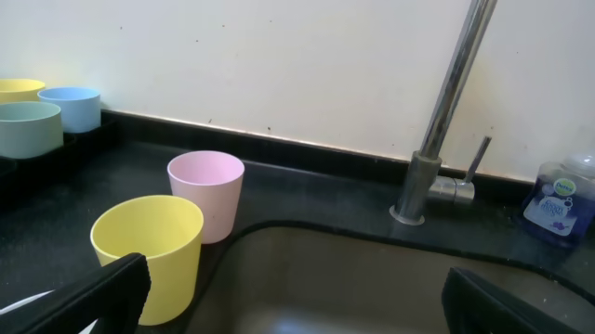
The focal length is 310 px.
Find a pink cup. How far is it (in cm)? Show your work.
Pixel: (206, 193)
Opposite edges: (171, 189), (237, 202)
Size in pixels = √((237 - 171)² + (202 - 189)²) = 67 px
Physical size ≈ 6.5 cm
Depth = focal length · physical size / size in pixels = 310 · 6.5 / 67 = 30.1 cm
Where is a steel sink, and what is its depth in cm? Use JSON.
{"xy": [373, 277], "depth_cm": 31.6}
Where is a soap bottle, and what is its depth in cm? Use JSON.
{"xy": [558, 200], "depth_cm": 38.6}
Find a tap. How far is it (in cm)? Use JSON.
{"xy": [446, 110], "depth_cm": 34.4}
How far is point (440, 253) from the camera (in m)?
0.362
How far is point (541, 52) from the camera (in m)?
0.398
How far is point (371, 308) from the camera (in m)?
0.284
